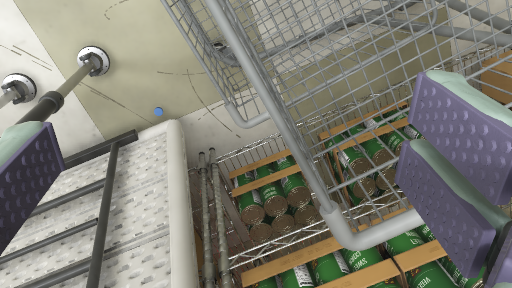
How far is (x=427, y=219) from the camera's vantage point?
0.12 meters

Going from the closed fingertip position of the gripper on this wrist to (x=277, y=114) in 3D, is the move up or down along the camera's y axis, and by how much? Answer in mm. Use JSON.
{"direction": "up", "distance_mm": 25}

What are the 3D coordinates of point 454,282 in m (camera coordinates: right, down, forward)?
(0.363, 0.253, 0.678)

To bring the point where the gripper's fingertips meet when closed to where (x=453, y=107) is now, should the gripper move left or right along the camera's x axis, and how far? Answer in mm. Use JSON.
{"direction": "right", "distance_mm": 62}

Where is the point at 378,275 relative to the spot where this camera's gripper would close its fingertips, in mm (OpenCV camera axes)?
(246, 259, 592)

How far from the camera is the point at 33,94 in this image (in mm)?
1188

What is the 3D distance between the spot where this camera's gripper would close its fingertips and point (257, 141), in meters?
1.18

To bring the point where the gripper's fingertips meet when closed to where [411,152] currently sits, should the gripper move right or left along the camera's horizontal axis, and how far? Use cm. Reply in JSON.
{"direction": "right", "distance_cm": 6.1}

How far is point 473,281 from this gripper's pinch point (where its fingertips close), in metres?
0.70

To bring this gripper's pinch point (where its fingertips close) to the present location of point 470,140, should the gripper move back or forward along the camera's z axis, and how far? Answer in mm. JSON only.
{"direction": "back", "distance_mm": 33}

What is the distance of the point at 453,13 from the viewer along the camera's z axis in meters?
1.31

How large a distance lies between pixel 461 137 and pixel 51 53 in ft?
4.26

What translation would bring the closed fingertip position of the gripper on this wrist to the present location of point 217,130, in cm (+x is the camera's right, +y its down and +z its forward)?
(-13.5, -4.7, 123.7)

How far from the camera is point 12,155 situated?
0.10m

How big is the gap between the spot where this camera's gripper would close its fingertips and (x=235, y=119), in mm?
719

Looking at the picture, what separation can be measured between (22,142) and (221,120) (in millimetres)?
1247

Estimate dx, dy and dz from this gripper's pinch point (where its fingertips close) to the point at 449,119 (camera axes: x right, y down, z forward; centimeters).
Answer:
(6.2, -0.5, -2.4)

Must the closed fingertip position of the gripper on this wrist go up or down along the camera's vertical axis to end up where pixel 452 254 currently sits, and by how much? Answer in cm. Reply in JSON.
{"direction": "down", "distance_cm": 3.5}

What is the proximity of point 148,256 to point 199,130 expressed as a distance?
1.888 feet

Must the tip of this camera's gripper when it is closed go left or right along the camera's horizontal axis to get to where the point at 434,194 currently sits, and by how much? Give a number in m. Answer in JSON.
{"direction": "right", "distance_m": 0.063}
